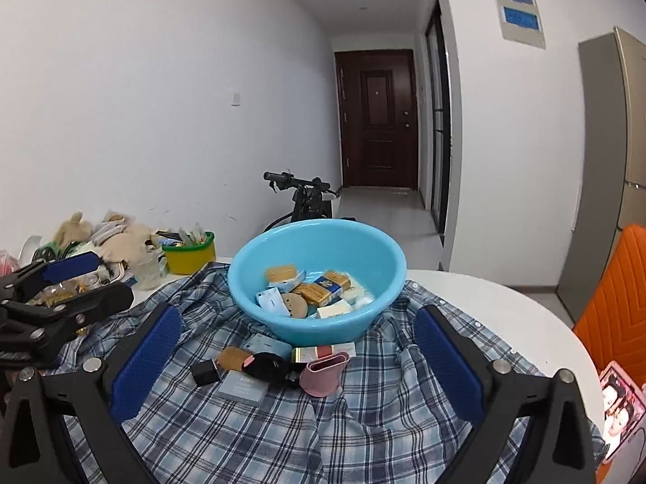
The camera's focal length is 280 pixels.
Input: The pink case at (324,375) or the light blue basin at (319,235): which is more compact in the real world?
Output: The pink case.
Input: Direction check: does moving the small black box at (205,372) to the light blue basin at (319,235) mean going left or right in the image?
Output: Right.
Input: Using the small black box at (205,372) as the baseline, is the light blue basin at (319,235) closer to the camera or farther from it?
Output: Farther.
Input: To get the pink case at (324,375) over to the small black box at (205,372), would it have to go right or left in the image?
Output: Left.
Input: In camera depth, does carrying the light blue basin at (319,235) to the pink case at (324,375) take it farther from the lens or closer to the lens?
Output: Closer.
Input: If someone slid the light blue basin at (319,235) over to the small black box at (205,372), would it travel up or down in the frame?
Output: Down.
